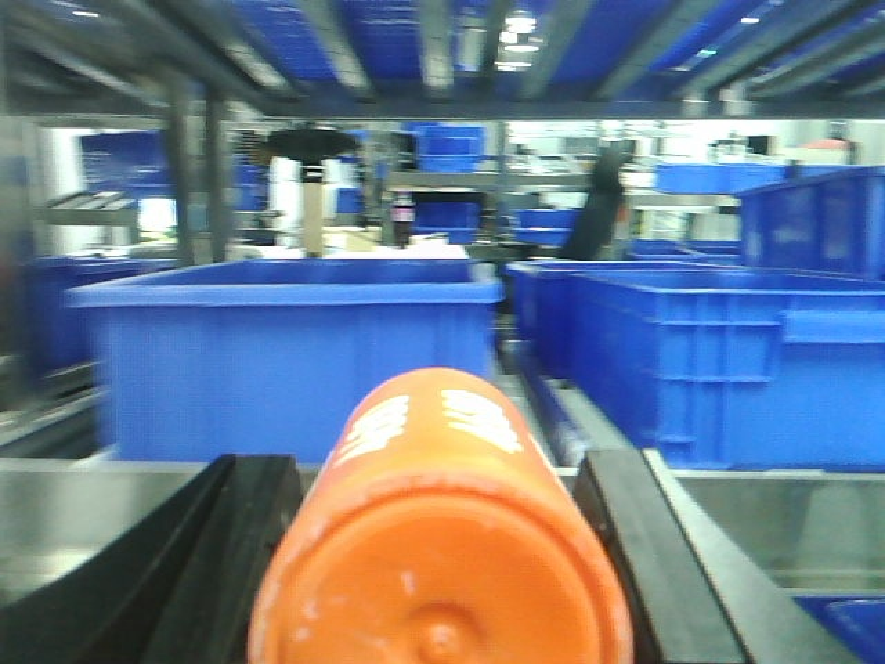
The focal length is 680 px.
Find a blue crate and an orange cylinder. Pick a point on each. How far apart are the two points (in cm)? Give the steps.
Blue crate: at (253, 356), depth: about 57.3 cm
Orange cylinder: at (437, 545), depth: about 7.7 cm
Difference in the image plane: about 14.8 cm
Depth difference = 57.3 - 7.7 = 49.6 cm
Total distance = sqrt(difference in the image plane^2 + depth difference^2) = sqrt(14.8^2 + 49.6^2) = 51.8 cm
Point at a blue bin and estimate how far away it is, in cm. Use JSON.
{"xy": [822, 222], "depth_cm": 99.9}
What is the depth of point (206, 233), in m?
1.127
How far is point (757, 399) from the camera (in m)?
0.593
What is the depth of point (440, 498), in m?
0.078
